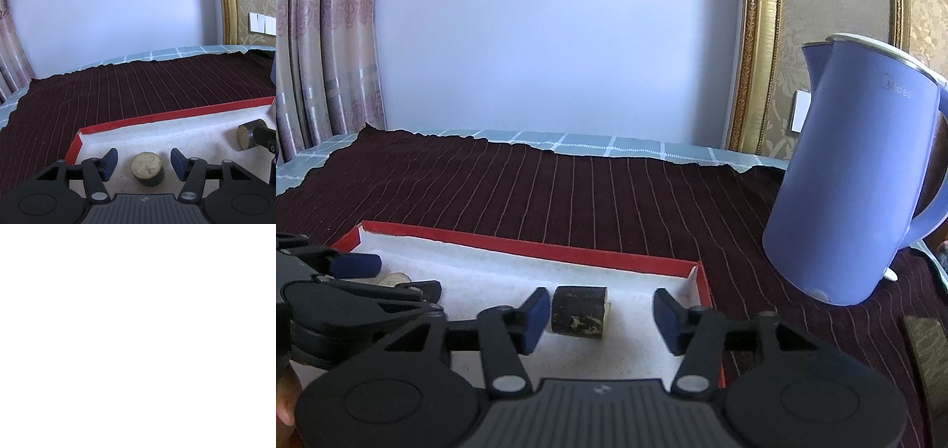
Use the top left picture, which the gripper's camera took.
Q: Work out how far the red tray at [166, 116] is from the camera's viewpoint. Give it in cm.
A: 19.4 centimetres.
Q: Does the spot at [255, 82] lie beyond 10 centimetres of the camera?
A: Yes.
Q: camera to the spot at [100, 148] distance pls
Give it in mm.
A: 211 millimetres.
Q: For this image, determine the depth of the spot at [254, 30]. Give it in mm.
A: 443 millimetres.
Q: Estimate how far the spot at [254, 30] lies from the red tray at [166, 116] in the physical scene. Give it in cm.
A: 64.2 centimetres.
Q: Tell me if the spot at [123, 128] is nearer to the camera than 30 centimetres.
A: Yes.
